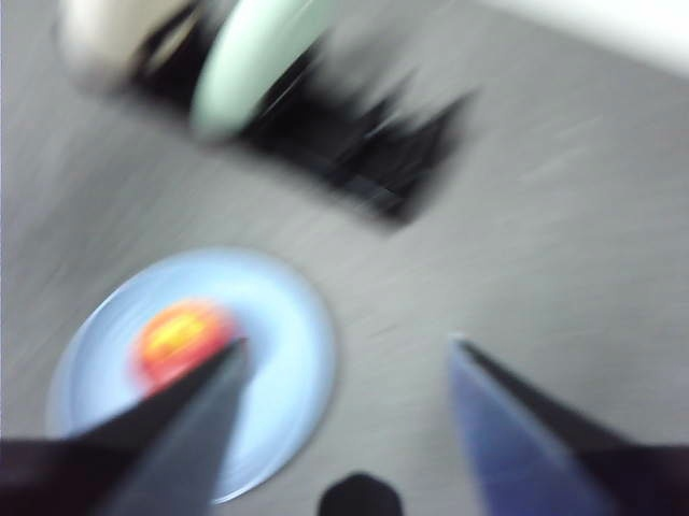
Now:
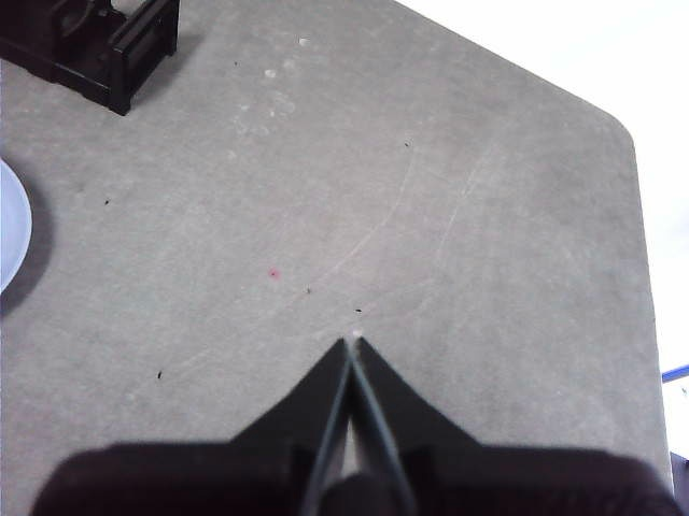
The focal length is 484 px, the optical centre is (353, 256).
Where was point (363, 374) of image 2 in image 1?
on the gripper
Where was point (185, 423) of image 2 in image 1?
out of view
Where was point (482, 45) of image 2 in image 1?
out of view
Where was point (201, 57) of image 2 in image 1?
[473, 155]
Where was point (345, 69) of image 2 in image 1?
[631, 150]
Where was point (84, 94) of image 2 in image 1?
[369, 207]
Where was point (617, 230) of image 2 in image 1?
out of view
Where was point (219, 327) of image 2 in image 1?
hidden
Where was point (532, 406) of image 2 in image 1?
out of view
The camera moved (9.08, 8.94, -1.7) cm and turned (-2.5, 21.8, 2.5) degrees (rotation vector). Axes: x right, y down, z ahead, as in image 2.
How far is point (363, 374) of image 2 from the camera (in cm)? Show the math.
Same point in image 1: it moves with the camera, so can't triangulate
Estimated depth ~ 10.5 cm
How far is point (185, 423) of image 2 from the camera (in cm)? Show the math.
Same point in image 1: out of view, so can't triangulate
Estimated depth ~ 36.8 cm
